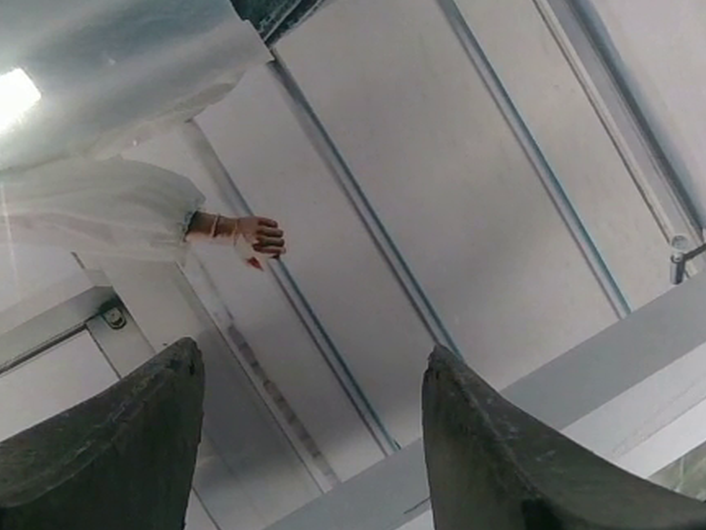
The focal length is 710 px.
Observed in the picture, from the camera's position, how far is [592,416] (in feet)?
0.61

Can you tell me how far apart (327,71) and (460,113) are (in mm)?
31

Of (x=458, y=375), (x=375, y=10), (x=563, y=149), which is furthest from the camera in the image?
(x=563, y=149)

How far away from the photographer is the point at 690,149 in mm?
174

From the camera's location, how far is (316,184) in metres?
0.15

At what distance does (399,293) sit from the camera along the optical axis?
16.2 centimetres

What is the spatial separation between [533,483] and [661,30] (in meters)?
0.13

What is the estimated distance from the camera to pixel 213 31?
136 mm

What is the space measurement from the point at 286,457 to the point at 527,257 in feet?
0.24

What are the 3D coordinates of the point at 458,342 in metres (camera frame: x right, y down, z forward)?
(0.025, 0.019, 0.169)

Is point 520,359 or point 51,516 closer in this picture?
point 51,516

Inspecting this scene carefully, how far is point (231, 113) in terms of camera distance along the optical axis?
140 millimetres

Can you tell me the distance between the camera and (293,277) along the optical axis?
0.15 meters

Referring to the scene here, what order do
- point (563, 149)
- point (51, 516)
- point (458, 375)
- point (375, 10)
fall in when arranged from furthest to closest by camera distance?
point (563, 149) → point (375, 10) → point (458, 375) → point (51, 516)

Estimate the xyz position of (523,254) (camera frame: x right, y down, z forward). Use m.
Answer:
(0.040, -0.002, 0.167)

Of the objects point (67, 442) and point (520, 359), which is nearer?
point (67, 442)

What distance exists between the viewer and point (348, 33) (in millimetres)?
143

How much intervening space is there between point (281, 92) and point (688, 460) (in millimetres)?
152

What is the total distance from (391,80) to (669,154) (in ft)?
0.24

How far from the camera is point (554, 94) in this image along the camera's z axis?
0.527 ft

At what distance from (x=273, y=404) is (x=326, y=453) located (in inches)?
0.73

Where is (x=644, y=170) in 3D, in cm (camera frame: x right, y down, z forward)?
(7.1, -2.3, 17.2)

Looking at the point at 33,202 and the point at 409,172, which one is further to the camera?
the point at 409,172
